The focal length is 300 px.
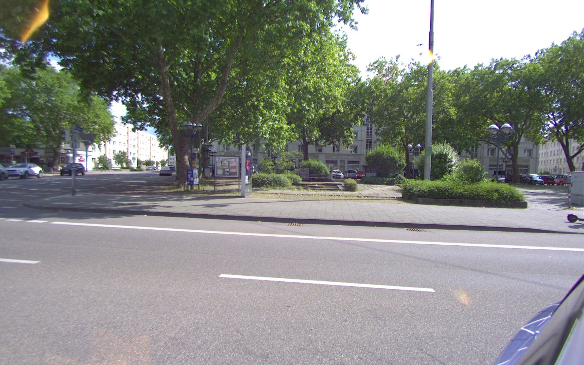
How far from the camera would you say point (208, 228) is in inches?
313

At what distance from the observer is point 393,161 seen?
29.9 m

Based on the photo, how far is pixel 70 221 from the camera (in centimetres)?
846

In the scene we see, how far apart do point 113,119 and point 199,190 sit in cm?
4833

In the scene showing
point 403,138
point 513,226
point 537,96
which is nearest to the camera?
point 513,226

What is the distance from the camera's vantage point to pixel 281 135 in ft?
86.0

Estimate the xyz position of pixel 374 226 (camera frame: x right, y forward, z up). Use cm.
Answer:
(257, 898, -136)

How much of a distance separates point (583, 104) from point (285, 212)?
40236 millimetres

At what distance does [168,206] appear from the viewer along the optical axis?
11.1 metres

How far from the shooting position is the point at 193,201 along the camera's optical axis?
12399 mm

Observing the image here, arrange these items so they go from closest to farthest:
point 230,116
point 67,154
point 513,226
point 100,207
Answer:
point 513,226, point 100,207, point 230,116, point 67,154

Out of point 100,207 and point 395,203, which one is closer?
point 100,207

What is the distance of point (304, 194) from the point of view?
666 inches

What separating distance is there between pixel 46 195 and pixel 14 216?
7.65 m

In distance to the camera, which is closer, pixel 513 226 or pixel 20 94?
pixel 513 226

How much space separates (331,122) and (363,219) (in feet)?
142

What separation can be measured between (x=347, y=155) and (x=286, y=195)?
51783 millimetres

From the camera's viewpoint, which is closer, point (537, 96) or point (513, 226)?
point (513, 226)

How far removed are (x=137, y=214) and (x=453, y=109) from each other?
37.7 m

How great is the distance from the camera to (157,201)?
40.5 ft

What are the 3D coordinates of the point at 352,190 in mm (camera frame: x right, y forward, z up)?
(4139, 19312, -719)

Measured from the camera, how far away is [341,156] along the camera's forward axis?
6604 cm

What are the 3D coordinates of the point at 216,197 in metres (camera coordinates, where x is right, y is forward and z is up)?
(-3.24, 13.67, -0.82)
